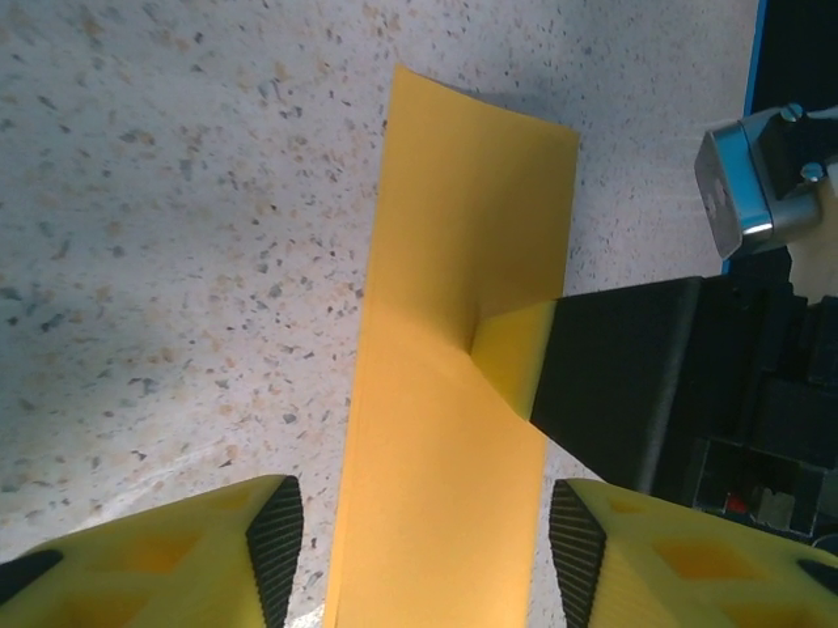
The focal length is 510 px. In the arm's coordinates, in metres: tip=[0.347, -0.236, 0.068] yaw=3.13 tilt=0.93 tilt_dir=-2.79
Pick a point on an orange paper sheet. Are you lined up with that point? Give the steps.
Orange paper sheet: at (440, 484)
Spot straight below the gripper: (249, 422)
Gap right in the image ~ 0.079 m
Gap up in the image ~ -0.051 m
Image right, in the arm's axes = (cos(yaw), sin(yaw)) = (cos(3.13), sin(3.13)) = (-1.000, 0.012)
Image up, in the arm's axes = (-sin(yaw), cos(yaw)) = (-0.012, -1.000)
Move = gap right * image right + gap up * image up = 0.079 * (-1.000, 0.012) + (-0.051) * (-0.012, -1.000) = (-0.078, 0.052) m
New position = tip + move = (0.347, -0.236) + (-0.078, 0.052) = (0.269, -0.184) m
Length of the move = sqrt((-0.078)**2 + 0.052**2) = 0.094 m
Lined up (within 0.02 m)? 0.094 >= 0.02, so no
